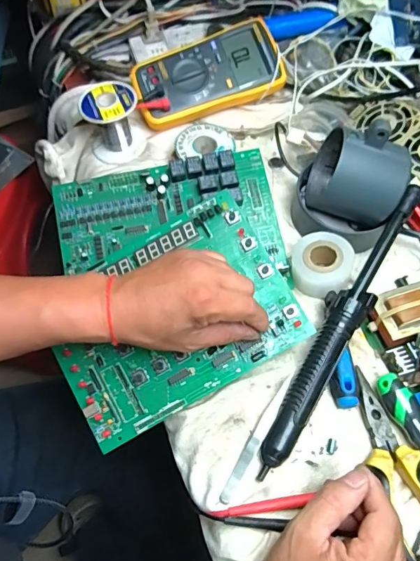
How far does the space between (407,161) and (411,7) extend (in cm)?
26.1

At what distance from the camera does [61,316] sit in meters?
0.345

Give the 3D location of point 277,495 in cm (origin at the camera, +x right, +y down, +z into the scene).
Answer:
(5.5, 17.7, 36.4)

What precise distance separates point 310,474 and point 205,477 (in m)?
0.088

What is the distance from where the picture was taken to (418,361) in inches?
15.99

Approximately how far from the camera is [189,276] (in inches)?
13.52

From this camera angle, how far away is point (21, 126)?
90.7cm

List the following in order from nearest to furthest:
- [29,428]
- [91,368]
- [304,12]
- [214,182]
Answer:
[91,368] → [214,182] → [29,428] → [304,12]

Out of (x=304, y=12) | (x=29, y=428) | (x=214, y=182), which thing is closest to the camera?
(x=214, y=182)

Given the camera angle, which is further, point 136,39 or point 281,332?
point 136,39

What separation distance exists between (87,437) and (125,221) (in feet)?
0.918

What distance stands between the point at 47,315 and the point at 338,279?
26.9 cm

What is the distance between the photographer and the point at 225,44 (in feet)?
1.826

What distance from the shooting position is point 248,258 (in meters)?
0.420

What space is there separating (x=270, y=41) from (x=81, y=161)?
26.9 cm

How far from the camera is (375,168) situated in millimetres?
431

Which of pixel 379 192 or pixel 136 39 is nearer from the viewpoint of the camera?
pixel 379 192

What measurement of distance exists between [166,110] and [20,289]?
29.7 centimetres

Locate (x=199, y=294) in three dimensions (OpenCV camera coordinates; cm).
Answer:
(-0.9, 1.1, 33.9)

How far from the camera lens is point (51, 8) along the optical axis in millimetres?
669

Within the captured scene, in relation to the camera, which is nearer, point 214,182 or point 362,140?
point 362,140

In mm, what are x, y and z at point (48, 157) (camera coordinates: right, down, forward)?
(-192, -145, 528)

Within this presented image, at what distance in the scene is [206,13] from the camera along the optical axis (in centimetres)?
63.5
